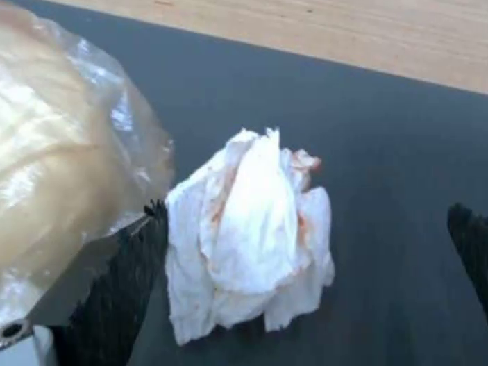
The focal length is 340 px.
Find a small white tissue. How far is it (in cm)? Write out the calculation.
Pixel: (249, 256)
Opposite edges: (169, 241), (330, 226)
Apparent span = sqrt((330 - 169)**2 + (241 - 226)**2) = 162 px
Actual span ~ 5.4 cm
Depth = focal length * actual span / apparent span = 340 * 5.4 / 162 = 11.3 cm
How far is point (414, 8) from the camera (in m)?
0.288
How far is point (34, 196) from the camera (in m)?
0.088
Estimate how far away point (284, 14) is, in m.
0.243
